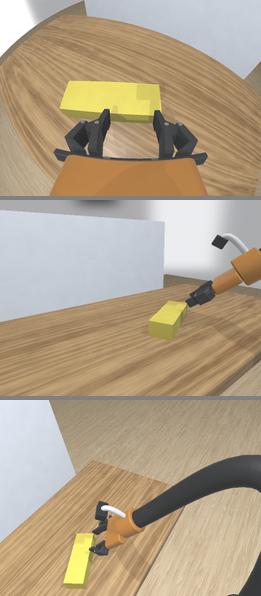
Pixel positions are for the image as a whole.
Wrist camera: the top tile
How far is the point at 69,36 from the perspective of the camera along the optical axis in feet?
1.139

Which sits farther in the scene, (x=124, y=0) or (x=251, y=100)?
(x=124, y=0)

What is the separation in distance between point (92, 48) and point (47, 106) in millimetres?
203

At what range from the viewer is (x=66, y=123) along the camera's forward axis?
196mm

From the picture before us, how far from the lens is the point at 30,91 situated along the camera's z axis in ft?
0.753

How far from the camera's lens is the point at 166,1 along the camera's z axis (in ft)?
1.255

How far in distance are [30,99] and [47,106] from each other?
7.2 cm

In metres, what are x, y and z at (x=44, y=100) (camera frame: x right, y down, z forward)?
(-0.199, 0.005, 0.219)

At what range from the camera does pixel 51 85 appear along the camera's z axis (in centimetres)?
23.9

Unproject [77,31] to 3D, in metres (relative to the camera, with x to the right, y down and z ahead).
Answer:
(-0.203, -0.256, 0.364)

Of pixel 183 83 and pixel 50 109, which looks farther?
pixel 183 83

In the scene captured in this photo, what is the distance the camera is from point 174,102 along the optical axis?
0.736ft

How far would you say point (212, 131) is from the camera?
19.4 centimetres

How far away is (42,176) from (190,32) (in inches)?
65.44

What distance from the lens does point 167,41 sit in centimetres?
33.3

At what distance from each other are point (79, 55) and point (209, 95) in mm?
356

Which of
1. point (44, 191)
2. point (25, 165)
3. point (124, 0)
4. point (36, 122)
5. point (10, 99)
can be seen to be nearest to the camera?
point (36, 122)
